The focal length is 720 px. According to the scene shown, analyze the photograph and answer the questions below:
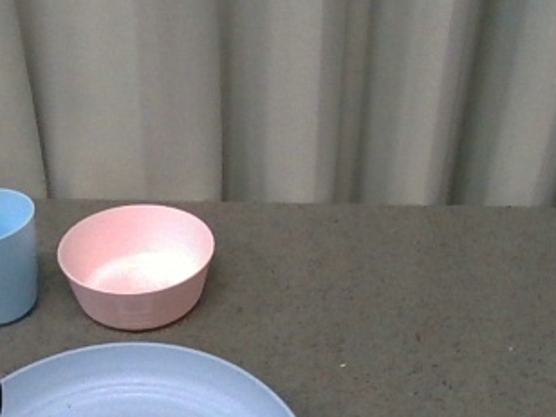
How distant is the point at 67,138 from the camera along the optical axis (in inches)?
26.48

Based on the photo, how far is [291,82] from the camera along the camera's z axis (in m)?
0.65

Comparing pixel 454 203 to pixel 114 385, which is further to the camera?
pixel 454 203

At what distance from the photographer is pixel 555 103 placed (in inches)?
26.36

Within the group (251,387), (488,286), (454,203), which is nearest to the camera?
(251,387)

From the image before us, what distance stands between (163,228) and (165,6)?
0.610ft

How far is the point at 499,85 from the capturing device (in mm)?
684

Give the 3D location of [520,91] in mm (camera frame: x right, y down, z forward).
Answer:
(219, -107, 671)

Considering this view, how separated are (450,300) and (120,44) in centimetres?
34.7

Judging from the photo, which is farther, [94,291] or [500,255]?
[500,255]

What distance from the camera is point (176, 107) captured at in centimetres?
64.9

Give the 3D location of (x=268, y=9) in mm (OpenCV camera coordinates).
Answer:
(-9, -172, 623)

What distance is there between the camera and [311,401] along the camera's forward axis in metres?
0.47

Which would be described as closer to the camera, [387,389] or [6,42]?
[387,389]

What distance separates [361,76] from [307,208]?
0.13 metres

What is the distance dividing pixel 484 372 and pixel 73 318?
30.1 centimetres

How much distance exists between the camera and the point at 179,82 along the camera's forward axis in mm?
637

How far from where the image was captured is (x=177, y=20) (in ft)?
1.99

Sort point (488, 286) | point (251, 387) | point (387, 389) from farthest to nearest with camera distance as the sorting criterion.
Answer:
point (488, 286) → point (387, 389) → point (251, 387)

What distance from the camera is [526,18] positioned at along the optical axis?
25.25 inches

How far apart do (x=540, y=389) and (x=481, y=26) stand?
334mm

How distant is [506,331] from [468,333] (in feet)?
0.10

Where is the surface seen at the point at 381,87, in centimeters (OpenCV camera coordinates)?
(9.6, -11.3, 68.2)
